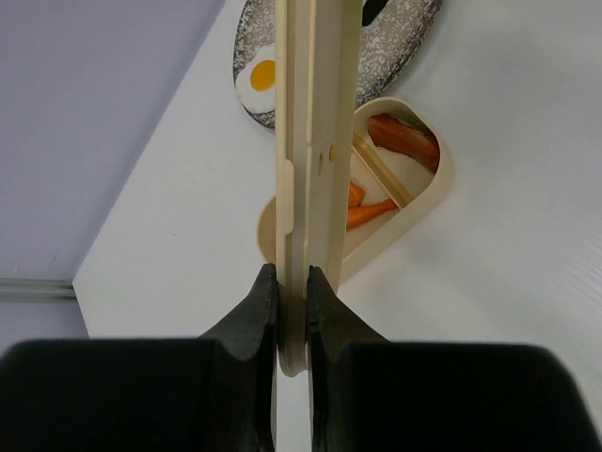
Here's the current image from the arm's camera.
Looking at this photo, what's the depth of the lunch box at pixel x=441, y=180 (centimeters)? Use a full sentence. The z-distance from the camera to the lunch box at pixel x=441, y=180 is 27.4 cm.
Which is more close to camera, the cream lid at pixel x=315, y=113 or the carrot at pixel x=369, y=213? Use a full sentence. Between the cream lid at pixel x=315, y=113 and the carrot at pixel x=369, y=213, the one that comes first in depth is the cream lid.
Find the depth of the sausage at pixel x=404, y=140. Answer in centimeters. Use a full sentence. As far as I can tell, the sausage at pixel x=404, y=140 is 29.5 cm from the camera.
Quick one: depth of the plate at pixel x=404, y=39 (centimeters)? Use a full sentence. Measured from the camera, the plate at pixel x=404, y=39 is 33.7 cm away.
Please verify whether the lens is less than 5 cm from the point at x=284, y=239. No.
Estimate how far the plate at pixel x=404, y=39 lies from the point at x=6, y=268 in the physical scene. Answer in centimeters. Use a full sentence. The 3D distance between the point at x=6, y=268 and the plate at pixel x=404, y=39 comes to 69.7 cm.
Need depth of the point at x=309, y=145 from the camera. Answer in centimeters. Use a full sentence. The image puts the point at x=309, y=145 at a depth of 10.3 cm.
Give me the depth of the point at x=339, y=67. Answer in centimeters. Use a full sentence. In this image, the depth of the point at x=339, y=67 is roughly 12.5 cm.
